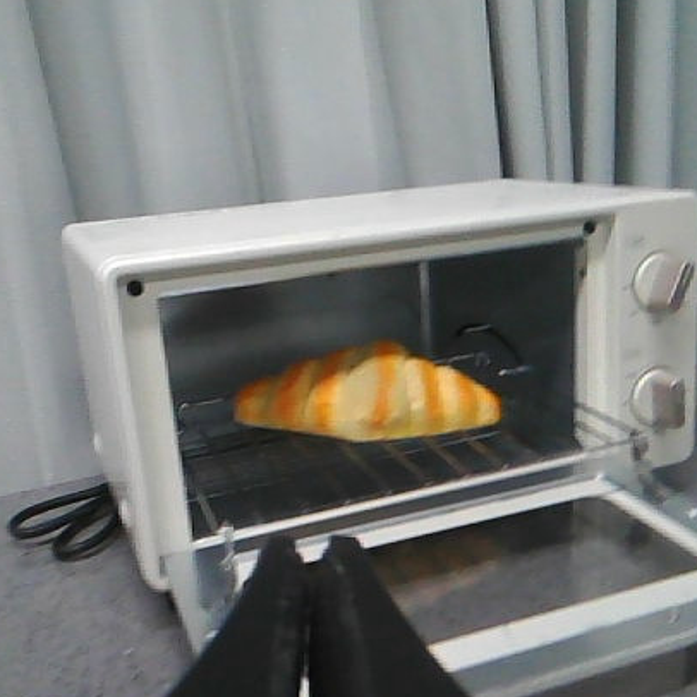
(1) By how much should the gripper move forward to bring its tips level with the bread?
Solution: 13.0 in
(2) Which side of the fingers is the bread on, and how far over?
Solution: 1.4 in to the right
